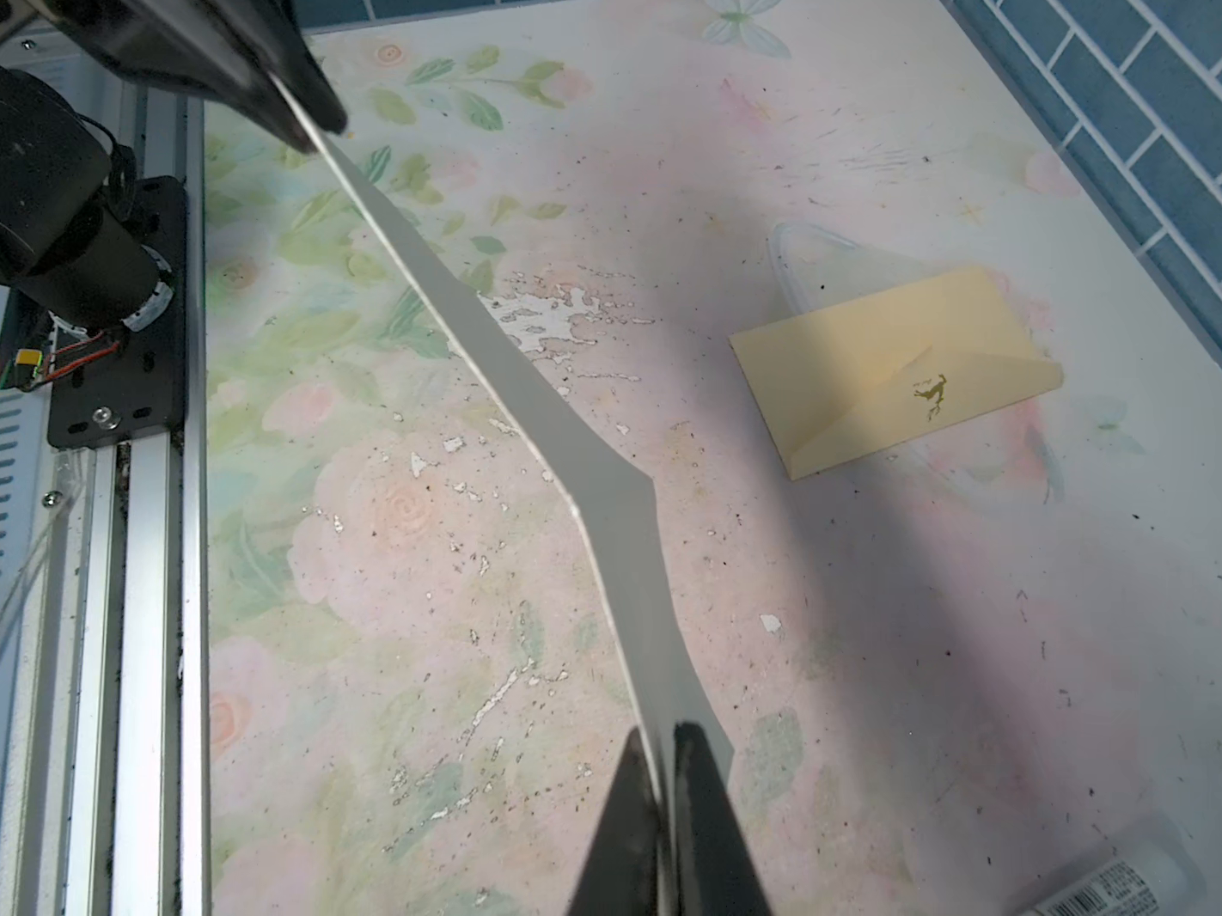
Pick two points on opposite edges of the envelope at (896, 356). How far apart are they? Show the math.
Actual size: about 11.0 cm
Edge pixels: (874, 293), (923, 434)
Size in pixels = sqrt((923 - 874)^2 + (434 - 293)^2) = 149 px
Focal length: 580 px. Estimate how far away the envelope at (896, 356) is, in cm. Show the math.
Depth = focal length * actual size / size in pixels = 580 * 11.0 / 149 = 42.8 cm
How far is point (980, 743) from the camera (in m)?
0.328
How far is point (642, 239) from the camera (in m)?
0.456
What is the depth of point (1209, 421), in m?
0.425
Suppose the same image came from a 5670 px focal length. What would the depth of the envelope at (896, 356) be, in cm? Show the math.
Depth = focal length * actual size / size in pixels = 5670 * 11.0 / 149 = 418.6 cm
